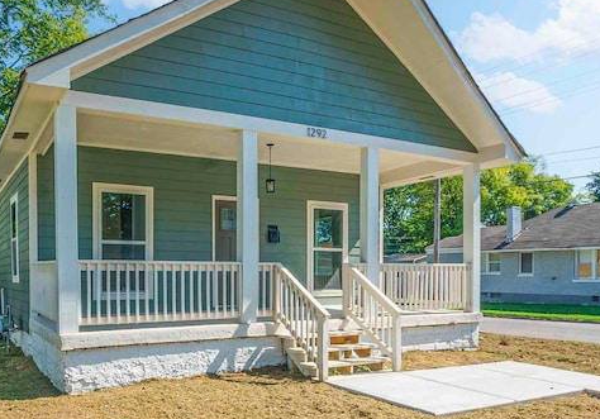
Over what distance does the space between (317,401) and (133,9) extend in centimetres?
1943

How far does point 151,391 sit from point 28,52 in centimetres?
1504

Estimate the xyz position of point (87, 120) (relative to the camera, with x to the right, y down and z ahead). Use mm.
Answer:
(-2923, -1221, 7321)

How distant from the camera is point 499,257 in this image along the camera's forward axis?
2934cm

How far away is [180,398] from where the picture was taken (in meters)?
5.96

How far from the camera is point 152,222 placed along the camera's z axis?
9.30m

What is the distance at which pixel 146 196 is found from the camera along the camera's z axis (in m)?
9.27

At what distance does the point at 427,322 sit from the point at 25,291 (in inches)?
272

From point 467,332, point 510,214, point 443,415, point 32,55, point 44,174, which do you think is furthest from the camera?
point 510,214

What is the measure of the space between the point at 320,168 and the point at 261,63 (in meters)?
4.02

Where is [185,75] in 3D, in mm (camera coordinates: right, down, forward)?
(-1502, -1759, 7003)

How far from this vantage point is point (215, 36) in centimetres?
726

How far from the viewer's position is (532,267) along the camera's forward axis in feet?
90.7

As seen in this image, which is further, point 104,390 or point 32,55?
point 32,55

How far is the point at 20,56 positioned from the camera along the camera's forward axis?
17229 millimetres

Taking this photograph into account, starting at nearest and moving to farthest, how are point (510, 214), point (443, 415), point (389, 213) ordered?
point (443, 415) → point (510, 214) → point (389, 213)

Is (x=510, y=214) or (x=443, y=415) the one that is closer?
(x=443, y=415)

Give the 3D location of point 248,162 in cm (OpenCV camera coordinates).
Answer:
(-71, -65, 744)

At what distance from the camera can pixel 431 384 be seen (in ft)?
22.5

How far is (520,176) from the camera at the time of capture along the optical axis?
42.6m

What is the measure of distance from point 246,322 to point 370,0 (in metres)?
5.32

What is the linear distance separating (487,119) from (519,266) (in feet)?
67.8

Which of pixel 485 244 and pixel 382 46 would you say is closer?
pixel 382 46
